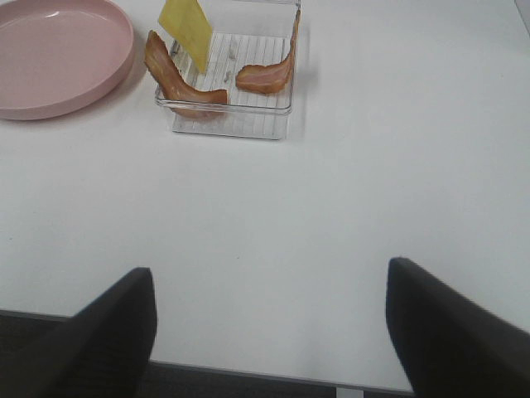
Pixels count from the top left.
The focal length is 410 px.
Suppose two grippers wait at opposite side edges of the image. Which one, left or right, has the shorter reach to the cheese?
left
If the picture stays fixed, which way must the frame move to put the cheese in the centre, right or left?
left
